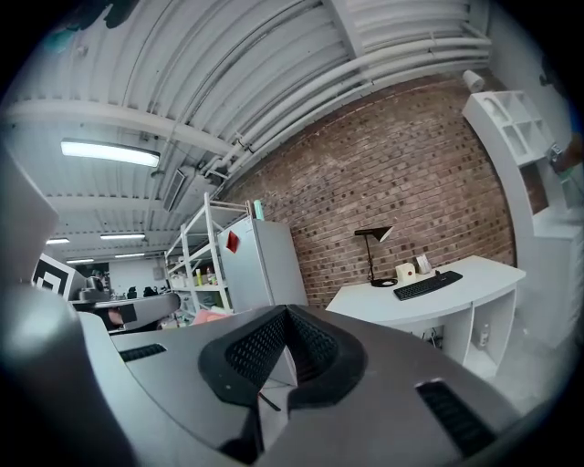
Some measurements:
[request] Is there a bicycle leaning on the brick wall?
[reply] No, there is no bicycle leaning on the brick wall.
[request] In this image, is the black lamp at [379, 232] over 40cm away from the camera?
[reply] yes
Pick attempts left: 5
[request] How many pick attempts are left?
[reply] There are 5 pick attempts left.
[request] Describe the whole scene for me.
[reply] This is a fisheye view of a large indoor workspace with a white corrugated ceiling, exposed pipes and a brick wall. A white desk with a lamp and a keyboard stands by the wall, near a tall pale cabinet and white shelving. More of the room stretches away on the left under bright ceiling lights.
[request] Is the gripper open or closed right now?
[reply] The gripper looks open, with a gap between its two dark fingers.
